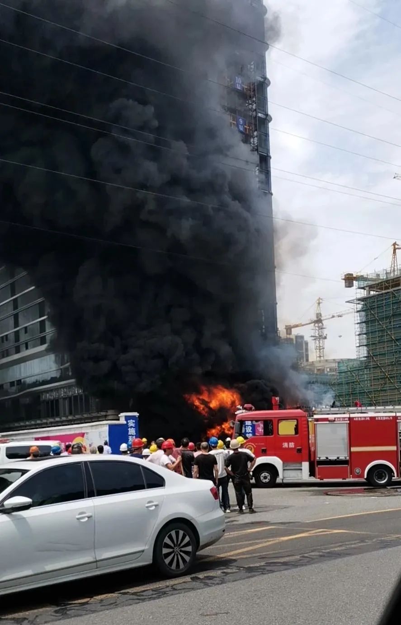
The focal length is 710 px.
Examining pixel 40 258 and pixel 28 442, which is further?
pixel 40 258

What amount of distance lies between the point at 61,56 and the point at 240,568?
36633mm

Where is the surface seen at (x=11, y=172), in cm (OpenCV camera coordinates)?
(-1070, -793, 4006)

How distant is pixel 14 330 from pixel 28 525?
5527 centimetres

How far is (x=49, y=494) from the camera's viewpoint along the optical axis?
22.4 ft

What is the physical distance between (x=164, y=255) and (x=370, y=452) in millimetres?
22415

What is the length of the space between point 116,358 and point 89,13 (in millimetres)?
18730

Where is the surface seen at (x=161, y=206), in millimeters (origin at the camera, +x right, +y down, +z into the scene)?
(-2128, -5828, 38812)

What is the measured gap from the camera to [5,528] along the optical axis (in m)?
6.30

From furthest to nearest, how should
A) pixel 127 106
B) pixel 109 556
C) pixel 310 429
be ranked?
pixel 127 106 > pixel 310 429 > pixel 109 556

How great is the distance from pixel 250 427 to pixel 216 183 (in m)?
21.5

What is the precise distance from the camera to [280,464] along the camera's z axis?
68.1 feet

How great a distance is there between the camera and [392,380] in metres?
52.2

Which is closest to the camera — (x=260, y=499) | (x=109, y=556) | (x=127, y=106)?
(x=109, y=556)

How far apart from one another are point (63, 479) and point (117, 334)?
32.9 m

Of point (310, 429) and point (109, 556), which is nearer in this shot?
point (109, 556)

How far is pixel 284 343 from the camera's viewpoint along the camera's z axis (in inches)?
1917

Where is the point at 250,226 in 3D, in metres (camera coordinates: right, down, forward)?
(2.90, -4.99, 41.31)

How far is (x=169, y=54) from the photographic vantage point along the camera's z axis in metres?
40.9

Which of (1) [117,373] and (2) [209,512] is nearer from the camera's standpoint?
(2) [209,512]

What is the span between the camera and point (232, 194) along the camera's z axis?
41938 mm

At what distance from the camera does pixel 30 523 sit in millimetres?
6445

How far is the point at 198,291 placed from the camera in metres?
41.4
